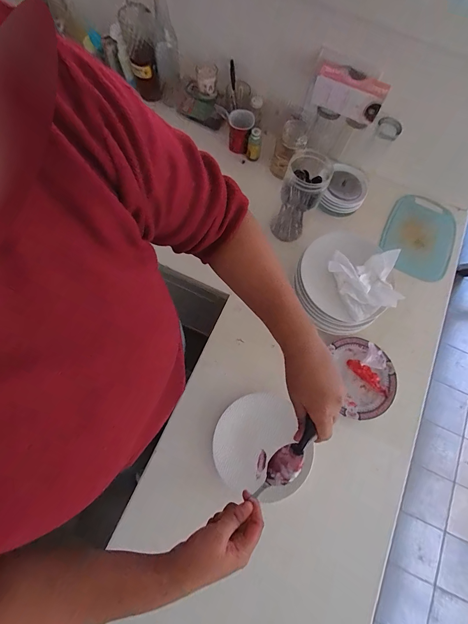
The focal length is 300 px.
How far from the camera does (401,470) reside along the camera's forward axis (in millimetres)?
617

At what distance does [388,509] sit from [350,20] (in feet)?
3.08

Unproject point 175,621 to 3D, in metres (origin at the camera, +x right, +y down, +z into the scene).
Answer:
(-0.106, 0.561, 0.539)

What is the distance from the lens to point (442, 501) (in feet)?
4.16

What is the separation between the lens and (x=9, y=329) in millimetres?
191

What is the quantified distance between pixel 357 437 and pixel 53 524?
602mm

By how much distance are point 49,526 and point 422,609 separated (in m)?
1.62

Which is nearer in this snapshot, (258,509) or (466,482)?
(258,509)

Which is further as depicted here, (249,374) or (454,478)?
(454,478)

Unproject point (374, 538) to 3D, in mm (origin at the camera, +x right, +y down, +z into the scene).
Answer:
(266, 429, 564)

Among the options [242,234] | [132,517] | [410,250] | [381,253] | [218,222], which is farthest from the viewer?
[410,250]

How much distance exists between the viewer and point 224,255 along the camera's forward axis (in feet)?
1.35

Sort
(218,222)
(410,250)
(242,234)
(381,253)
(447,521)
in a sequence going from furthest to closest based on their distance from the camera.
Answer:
(447,521)
(410,250)
(381,253)
(242,234)
(218,222)

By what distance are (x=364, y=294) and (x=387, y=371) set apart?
18.9 cm

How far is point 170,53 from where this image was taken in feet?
2.43

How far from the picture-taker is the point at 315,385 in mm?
362

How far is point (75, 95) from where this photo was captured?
192 mm

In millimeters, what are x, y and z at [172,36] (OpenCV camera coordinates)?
(-146, -655, 707)

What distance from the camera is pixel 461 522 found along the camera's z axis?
1250mm

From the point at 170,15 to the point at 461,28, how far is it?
1.931 ft

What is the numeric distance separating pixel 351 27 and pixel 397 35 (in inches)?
3.41

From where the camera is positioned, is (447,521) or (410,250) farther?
(447,521)

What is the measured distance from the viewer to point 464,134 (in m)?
0.66
